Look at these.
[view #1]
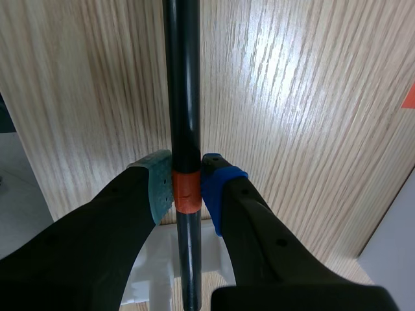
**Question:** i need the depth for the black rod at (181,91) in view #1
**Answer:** 0.086 metres

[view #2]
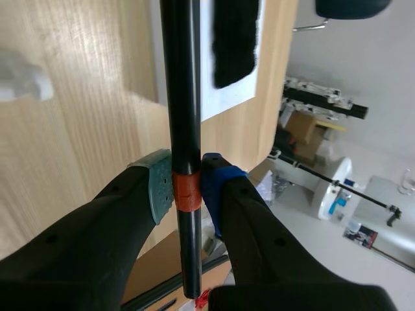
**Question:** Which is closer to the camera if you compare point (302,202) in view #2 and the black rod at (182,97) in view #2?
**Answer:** The black rod at (182,97) in view #2

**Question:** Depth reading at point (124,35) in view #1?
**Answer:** 0.094 metres

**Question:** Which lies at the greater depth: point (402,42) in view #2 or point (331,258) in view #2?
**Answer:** Point (331,258) in view #2

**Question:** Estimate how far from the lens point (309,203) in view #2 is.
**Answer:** 2.450 metres

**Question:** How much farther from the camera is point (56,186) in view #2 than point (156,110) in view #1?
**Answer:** 0.158 metres

